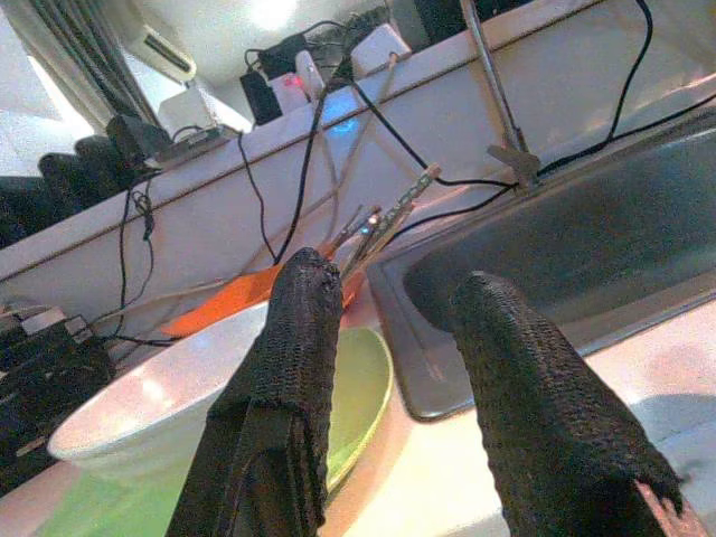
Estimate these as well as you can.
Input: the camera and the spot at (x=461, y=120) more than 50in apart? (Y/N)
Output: N
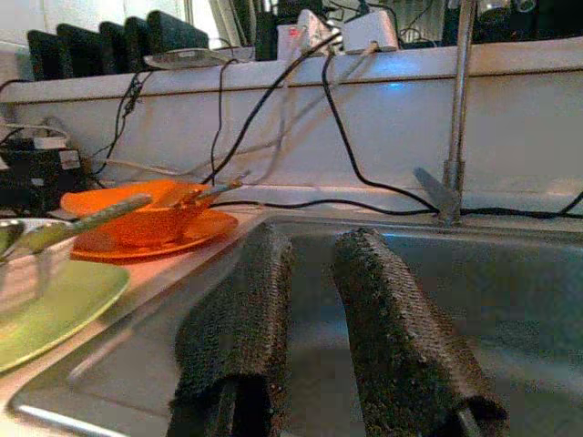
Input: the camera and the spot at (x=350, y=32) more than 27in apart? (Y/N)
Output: N
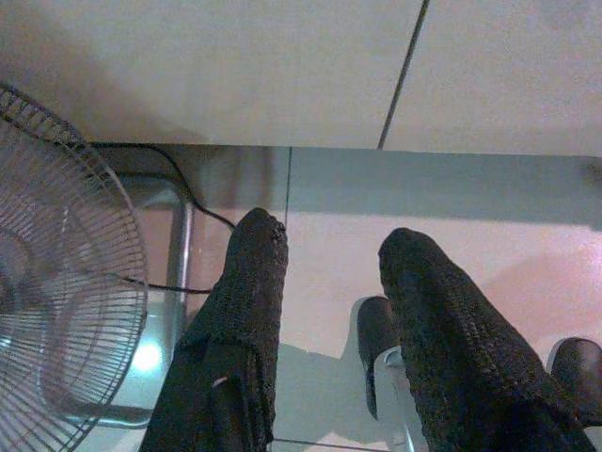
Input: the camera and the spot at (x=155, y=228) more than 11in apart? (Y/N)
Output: Y
